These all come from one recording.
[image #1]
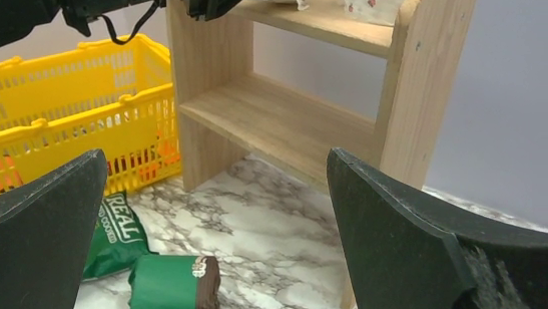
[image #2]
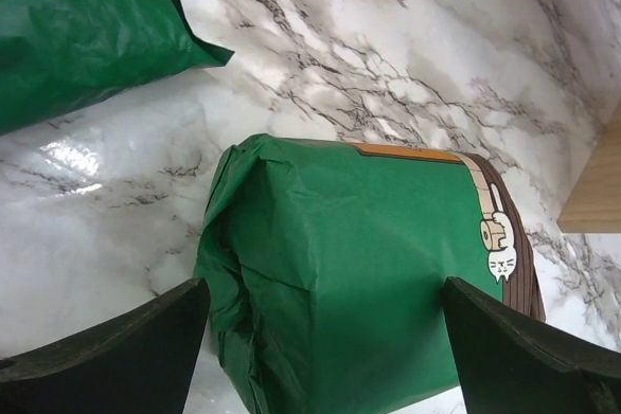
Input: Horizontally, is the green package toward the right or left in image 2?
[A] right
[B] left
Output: B
